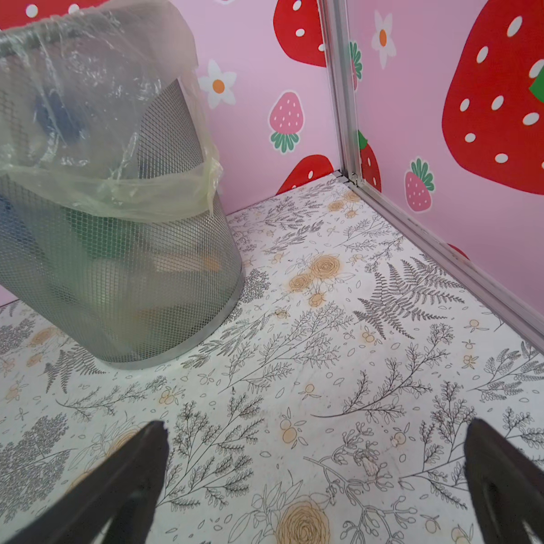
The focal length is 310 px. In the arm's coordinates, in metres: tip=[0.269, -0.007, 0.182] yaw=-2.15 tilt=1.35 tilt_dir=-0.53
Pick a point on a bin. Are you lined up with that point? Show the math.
Bin: pixel (112, 291)
Where the gripper would land if lowered vertically: below the picture
Gap right in the picture ≈ -0.201 m
Gap up in the picture ≈ 0.158 m
Picture right, in the arm's axes = (cos(yaw), sin(yaw)) = (cos(-2.15), sin(-2.15)) = (-0.547, -0.837)
Picture up, in the arm's axes = (-sin(yaw), cos(yaw)) = (0.837, -0.547)
Move = gap right × picture right + gap up × picture up = -0.201 × (-0.547, -0.837) + 0.158 × (0.837, -0.547) = (0.242, 0.082) m
Goal = tip + move = (0.269, -0.007) + (0.242, 0.082) = (0.511, 0.075) m
Distance to move = √(0.242² + 0.082²) = 0.256 m
Lined up (within 0.02 m)? 0.256 ≥ 0.02, so no
